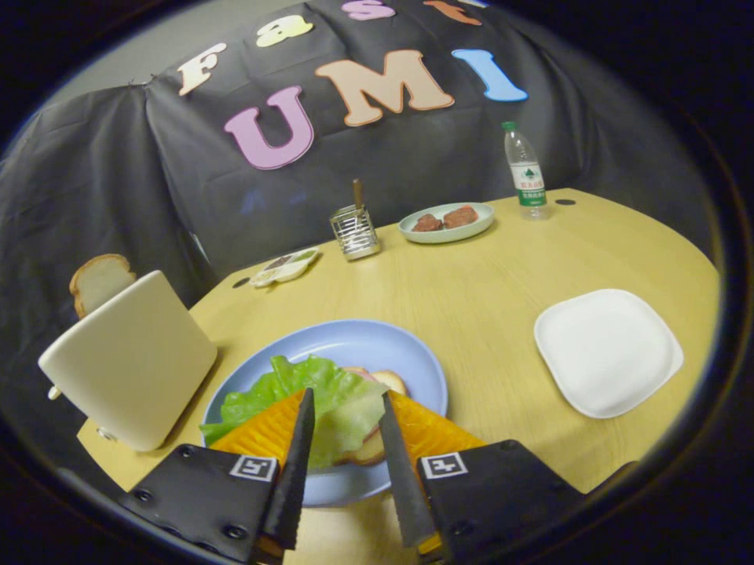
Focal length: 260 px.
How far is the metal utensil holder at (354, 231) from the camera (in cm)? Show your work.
True size ≈ 8.1 cm
Opposite edges: (336, 238), (372, 225)
Apparent size = √((372 − 336)² + (238 − 225)²) = 38 px
Distance = focal length × true size ÷ apparent size = 260 × 8.1 ÷ 38 = 55.4 cm
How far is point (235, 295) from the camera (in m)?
0.61
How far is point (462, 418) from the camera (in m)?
0.15
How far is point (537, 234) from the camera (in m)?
0.37
